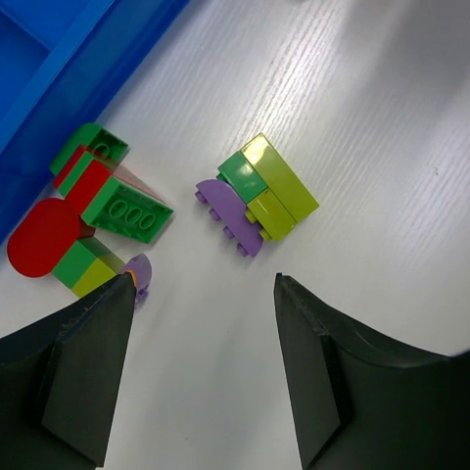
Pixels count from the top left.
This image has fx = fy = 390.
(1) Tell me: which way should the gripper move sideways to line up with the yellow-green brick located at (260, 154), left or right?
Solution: Right
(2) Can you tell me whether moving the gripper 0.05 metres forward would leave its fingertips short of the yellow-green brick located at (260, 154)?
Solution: Yes
